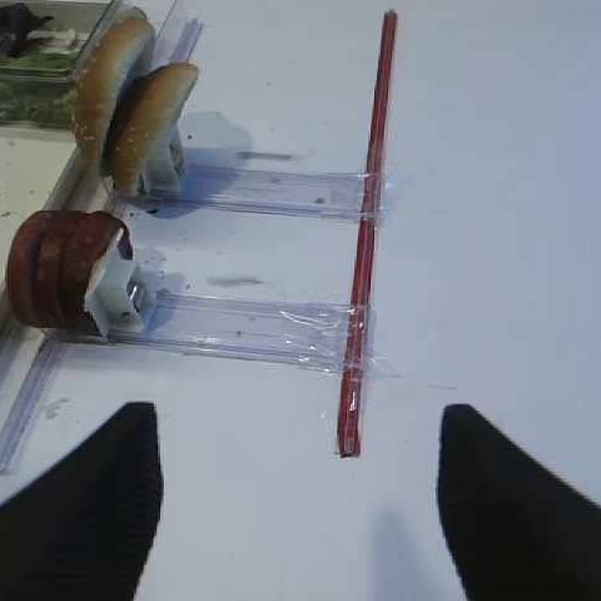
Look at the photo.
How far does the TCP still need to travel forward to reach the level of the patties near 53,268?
Roughly 18.4 cm
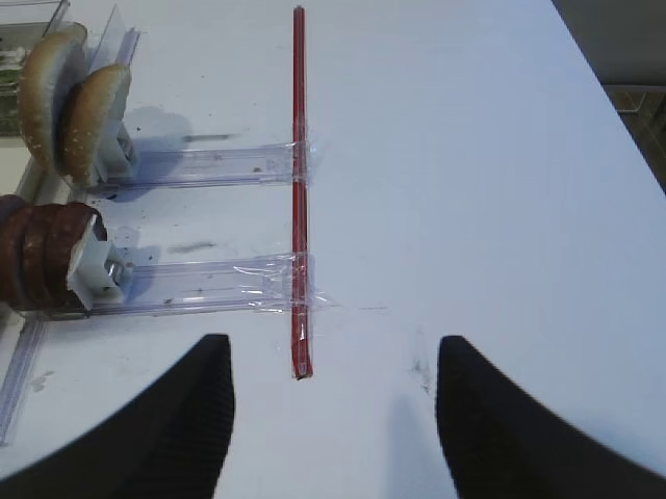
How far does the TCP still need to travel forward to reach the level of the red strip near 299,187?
Roughly 27.3 cm
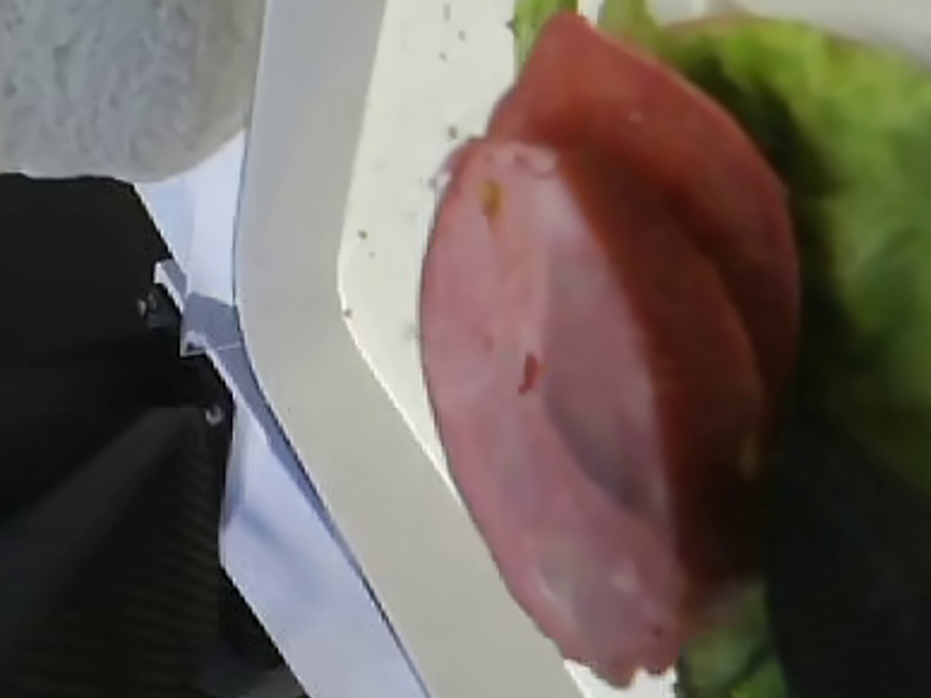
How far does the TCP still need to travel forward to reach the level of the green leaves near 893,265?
Roughly 1.3 cm
